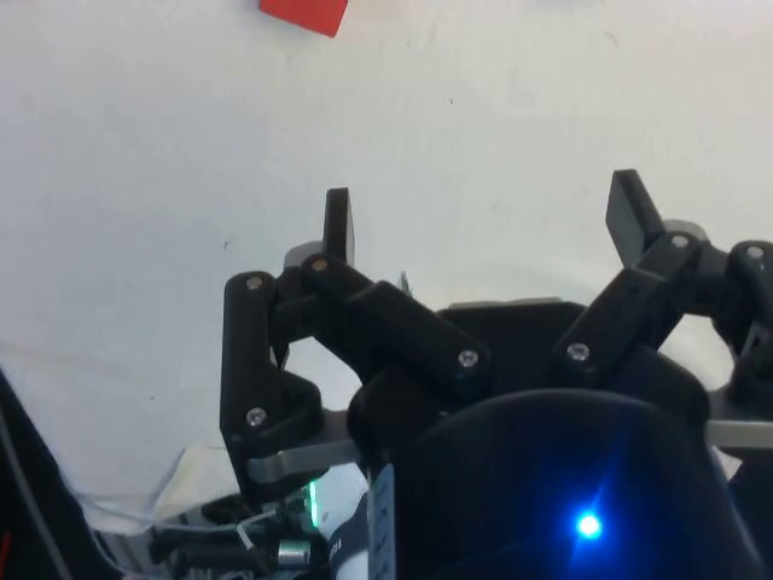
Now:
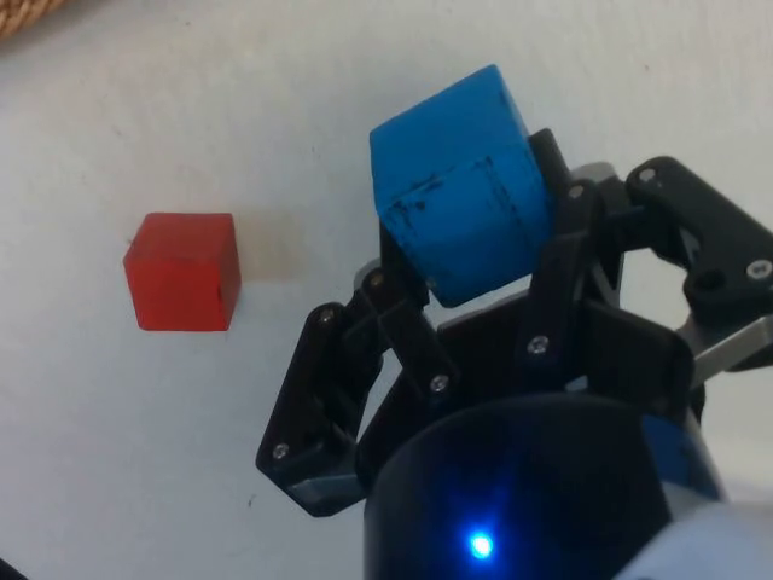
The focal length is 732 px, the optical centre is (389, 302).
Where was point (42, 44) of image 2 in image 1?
out of view
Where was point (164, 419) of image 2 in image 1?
[189, 132]
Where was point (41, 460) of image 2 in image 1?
[38, 142]
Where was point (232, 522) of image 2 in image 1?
[198, 261]
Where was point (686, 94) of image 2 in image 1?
out of view
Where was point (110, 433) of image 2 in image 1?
[127, 131]
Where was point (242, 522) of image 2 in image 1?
[207, 263]
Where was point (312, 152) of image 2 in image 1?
out of view
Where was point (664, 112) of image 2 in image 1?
out of view
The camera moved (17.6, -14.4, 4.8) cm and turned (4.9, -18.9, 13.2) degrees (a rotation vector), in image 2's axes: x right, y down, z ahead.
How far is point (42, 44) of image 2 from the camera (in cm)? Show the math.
Same point in image 1: out of view, so can't triangulate
Estimated depth ≈ 36.2 cm
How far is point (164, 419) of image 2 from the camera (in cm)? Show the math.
Same point in image 1: (189, 132)
Lens distortion: small
Without the rotation = (189, 132) rotated by (-4.9, 18.9, -13.2) degrees = (410, 222)
Disparity in x = 410 - 164 = 246 px
Pixels from centre = 410 - 389 = 21 px
Depth = (focal length * move right - pixels from centre * move ahead) / disparity = (732 * 17.6 - 21 * 4.8) / 246 = (12883.2 - 100.8) / 246 = 12782.4 / 246 = 52.0 cm
